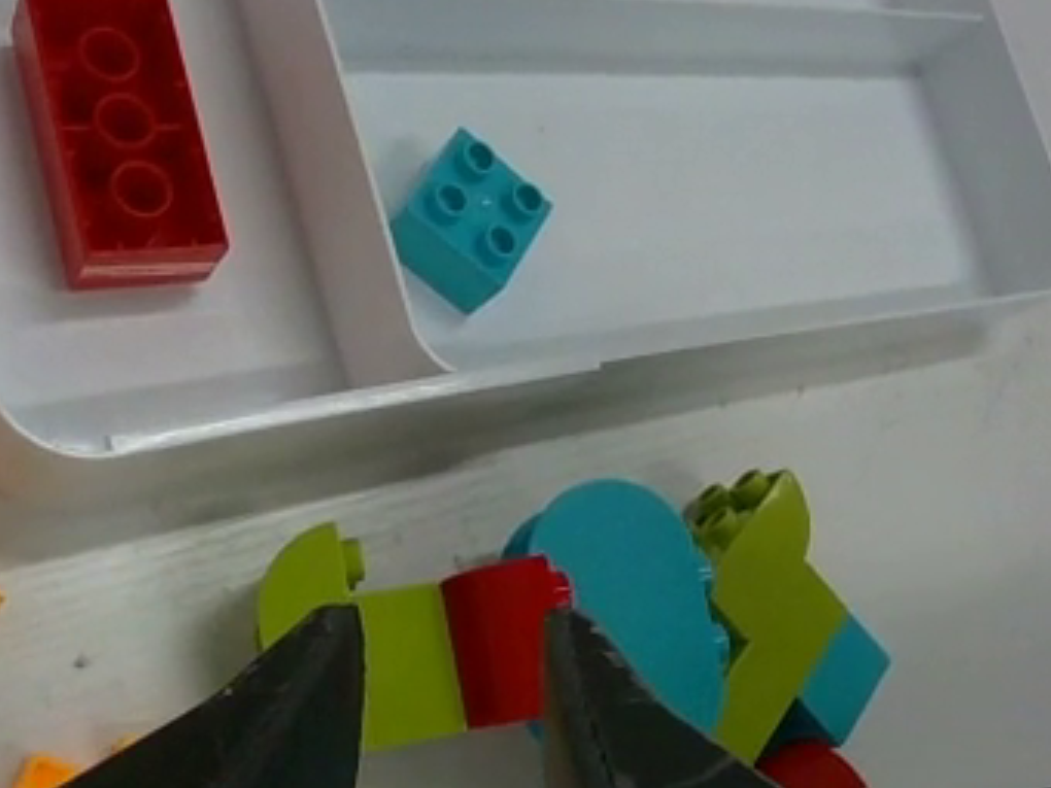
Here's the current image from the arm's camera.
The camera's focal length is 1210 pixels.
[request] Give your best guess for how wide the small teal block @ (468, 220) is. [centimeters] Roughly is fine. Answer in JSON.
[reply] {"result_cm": 3}
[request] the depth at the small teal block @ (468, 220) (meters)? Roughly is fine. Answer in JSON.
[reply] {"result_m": 0.30}
